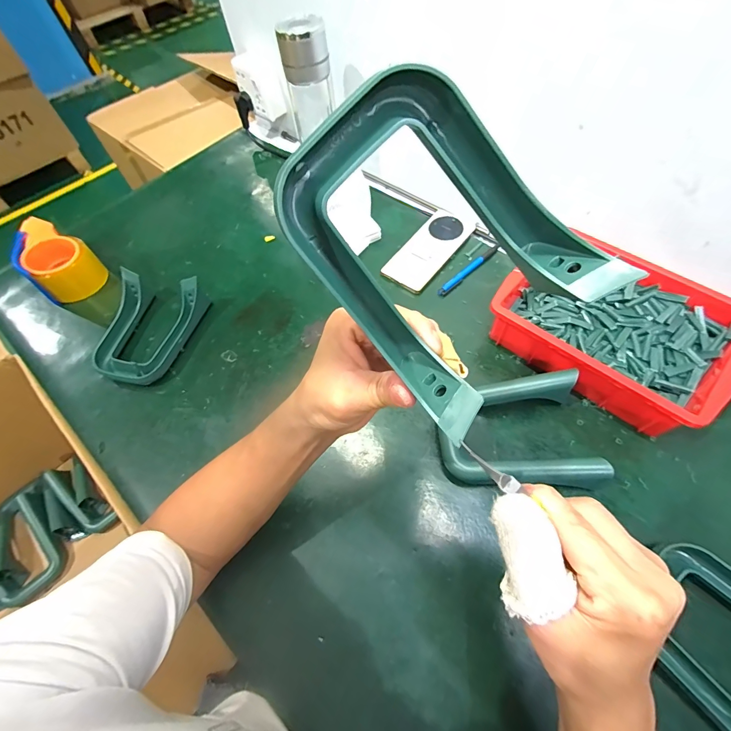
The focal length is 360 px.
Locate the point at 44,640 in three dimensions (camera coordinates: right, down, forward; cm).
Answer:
(-17.7, 15.2, 19.9)

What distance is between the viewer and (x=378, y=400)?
225mm

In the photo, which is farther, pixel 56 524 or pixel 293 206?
pixel 56 524

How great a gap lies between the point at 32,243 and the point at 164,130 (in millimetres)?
500

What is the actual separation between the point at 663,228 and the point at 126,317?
72.4 centimetres

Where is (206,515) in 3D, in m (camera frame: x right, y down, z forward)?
(-0.134, 0.126, 0.304)

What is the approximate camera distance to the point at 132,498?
433 millimetres

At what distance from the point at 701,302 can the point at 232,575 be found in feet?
2.059

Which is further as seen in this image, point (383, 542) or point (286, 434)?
point (383, 542)

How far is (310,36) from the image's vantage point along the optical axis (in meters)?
0.486

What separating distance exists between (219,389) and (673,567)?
539mm

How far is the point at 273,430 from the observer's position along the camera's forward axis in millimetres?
276

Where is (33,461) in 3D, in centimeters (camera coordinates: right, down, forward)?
(-60.9, 17.6, 66.0)

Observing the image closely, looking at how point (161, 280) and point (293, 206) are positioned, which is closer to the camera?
point (293, 206)

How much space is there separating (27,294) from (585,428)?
2.823ft

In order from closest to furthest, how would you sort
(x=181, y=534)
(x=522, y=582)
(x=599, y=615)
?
(x=599, y=615) < (x=522, y=582) < (x=181, y=534)

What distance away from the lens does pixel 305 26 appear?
0.487 meters

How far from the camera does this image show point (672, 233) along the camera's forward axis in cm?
41.2

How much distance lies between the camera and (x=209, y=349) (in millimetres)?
528

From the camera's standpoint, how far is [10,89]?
172.5 cm

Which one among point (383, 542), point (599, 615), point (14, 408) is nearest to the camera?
point (599, 615)

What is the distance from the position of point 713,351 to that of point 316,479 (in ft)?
1.563

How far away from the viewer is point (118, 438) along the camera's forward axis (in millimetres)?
466
